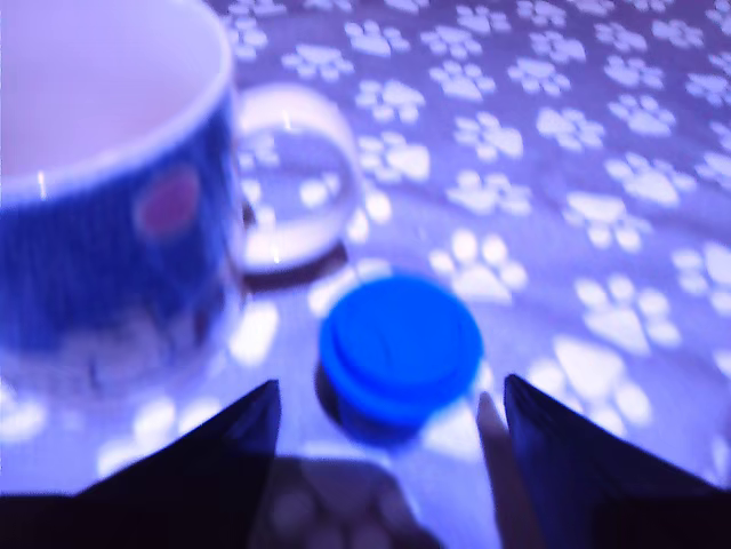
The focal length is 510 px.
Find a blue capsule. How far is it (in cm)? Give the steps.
Pixel: (400, 356)
Opposite edges: (328, 378), (478, 327)
Span in the image = √((478 − 328)² + (378 − 327)²) = 158 px
Actual span ≈ 3.5 cm
Distance = focal length × actual span ÷ span in the image = 510 × 3.5 ÷ 158 = 11.3 cm
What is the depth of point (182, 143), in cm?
9.0
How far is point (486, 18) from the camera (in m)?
0.307
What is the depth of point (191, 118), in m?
0.091
